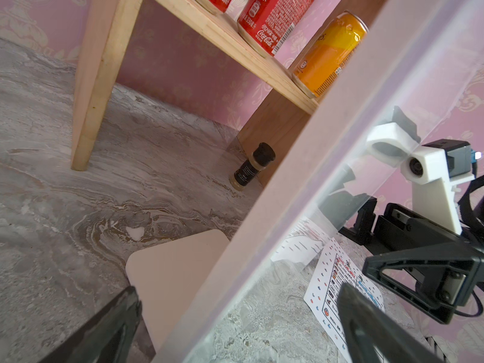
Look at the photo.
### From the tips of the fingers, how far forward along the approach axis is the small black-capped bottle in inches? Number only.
12.2

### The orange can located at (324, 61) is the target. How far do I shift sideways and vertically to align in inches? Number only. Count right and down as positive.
5.4, -3.8

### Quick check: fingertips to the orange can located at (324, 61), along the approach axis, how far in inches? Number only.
12.0

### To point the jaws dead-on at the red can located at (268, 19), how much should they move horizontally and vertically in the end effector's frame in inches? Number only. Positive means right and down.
1.4, -5.4

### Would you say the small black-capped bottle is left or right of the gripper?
right

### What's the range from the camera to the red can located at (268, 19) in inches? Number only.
9.5

